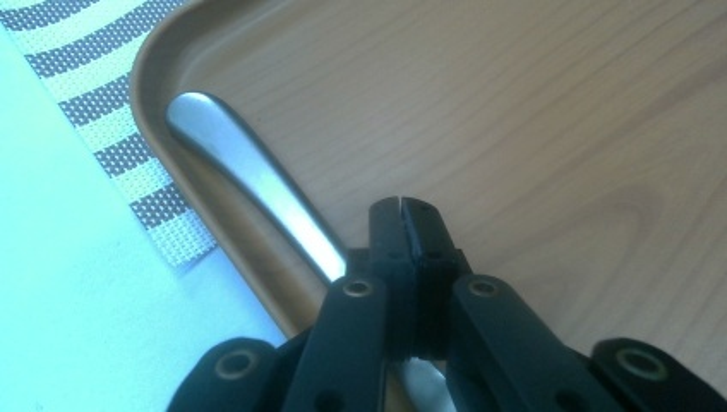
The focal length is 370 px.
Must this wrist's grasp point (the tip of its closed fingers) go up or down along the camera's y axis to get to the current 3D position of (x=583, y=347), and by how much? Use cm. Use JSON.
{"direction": "down", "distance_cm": 3.5}

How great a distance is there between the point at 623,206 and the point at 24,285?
18.8 cm

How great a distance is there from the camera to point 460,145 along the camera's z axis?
4.90 inches

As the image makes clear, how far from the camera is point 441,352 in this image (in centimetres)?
7.8

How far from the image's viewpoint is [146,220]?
0.12 metres

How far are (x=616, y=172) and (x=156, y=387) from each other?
158 mm

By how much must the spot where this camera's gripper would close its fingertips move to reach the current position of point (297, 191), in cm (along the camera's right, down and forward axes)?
(-3.0, -1.2, 0.3)

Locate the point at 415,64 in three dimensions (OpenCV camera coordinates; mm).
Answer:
(18, -50, 131)

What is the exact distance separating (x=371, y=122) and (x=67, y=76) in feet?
0.35

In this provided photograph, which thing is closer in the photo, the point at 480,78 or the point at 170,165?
the point at 170,165

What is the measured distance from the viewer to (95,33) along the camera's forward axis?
13.3cm

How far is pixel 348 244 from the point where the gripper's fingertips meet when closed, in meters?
0.01

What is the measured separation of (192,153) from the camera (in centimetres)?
11.9

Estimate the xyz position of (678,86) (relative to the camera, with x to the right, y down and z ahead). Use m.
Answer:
(0.113, -0.043, 0.133)

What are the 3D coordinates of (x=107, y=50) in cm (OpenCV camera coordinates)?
(-9.2, -5.6, 13.2)

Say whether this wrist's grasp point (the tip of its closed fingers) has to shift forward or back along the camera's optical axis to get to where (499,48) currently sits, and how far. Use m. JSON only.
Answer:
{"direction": "forward", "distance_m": 0.021}

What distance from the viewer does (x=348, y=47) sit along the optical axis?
13.2 centimetres

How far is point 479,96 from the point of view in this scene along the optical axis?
12.9 centimetres

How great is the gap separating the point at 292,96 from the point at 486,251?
81 millimetres

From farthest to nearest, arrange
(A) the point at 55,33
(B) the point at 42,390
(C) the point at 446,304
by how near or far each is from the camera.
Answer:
(A) the point at 55,33, (B) the point at 42,390, (C) the point at 446,304

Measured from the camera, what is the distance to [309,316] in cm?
9.8

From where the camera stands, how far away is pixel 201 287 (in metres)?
0.11

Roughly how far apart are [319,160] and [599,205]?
0.303 ft

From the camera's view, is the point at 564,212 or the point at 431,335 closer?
the point at 431,335

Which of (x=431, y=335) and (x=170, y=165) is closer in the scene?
(x=431, y=335)

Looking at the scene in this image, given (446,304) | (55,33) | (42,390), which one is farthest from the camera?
(55,33)

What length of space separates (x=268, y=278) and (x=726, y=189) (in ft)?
0.50
